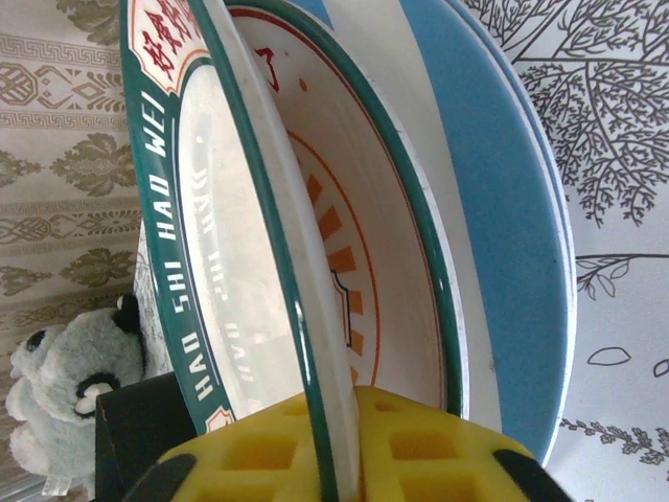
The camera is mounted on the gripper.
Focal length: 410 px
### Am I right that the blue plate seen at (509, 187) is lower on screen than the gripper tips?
no

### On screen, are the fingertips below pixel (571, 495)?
no

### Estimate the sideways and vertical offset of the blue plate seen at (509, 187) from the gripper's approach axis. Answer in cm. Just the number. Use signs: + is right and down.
[3.2, -4.9]

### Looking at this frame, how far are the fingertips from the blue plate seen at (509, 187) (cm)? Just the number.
5.9

